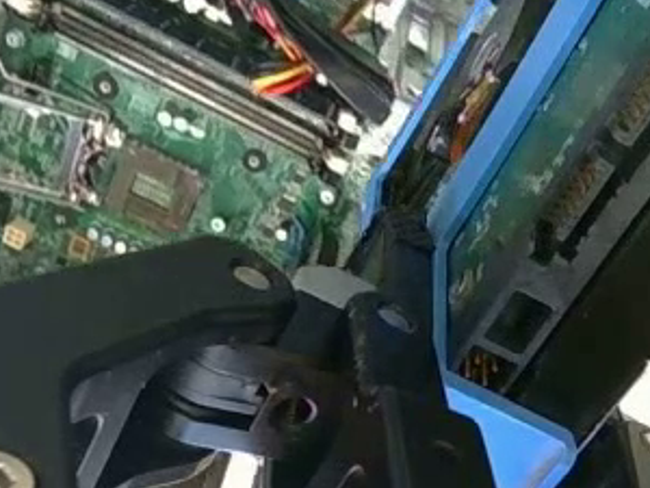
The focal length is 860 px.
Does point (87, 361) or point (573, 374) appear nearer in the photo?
point (87, 361)

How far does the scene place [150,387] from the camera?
0.107 meters

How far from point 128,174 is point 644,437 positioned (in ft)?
1.161

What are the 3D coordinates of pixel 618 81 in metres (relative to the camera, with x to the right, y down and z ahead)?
(0.038, -0.021, 0.111)

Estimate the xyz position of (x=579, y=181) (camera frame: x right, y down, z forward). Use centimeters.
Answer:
(3.4, -0.9, 11.5)

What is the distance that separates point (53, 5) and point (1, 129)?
0.074 metres

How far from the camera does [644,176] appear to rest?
4.34 inches

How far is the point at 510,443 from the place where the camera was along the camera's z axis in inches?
4.69

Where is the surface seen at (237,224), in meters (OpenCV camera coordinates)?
(-0.043, -0.009, 0.444)

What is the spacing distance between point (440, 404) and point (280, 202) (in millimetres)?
345

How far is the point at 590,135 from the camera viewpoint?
0.372 ft

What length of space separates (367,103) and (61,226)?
0.196 meters

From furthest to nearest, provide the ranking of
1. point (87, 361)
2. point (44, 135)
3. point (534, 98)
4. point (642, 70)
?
point (44, 135) > point (534, 98) > point (642, 70) > point (87, 361)

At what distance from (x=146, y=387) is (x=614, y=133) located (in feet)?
0.223

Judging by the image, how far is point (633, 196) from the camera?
0.111m

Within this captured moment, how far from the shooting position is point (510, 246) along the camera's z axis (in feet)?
0.408

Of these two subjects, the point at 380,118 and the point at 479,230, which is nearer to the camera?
the point at 479,230

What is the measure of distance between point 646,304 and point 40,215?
1.273ft

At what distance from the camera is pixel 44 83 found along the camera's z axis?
424mm

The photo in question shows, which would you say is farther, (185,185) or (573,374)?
(185,185)

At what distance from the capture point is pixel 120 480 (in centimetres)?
10.2

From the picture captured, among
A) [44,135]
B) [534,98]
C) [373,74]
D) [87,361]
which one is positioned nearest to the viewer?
[87,361]

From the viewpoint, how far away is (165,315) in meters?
0.097
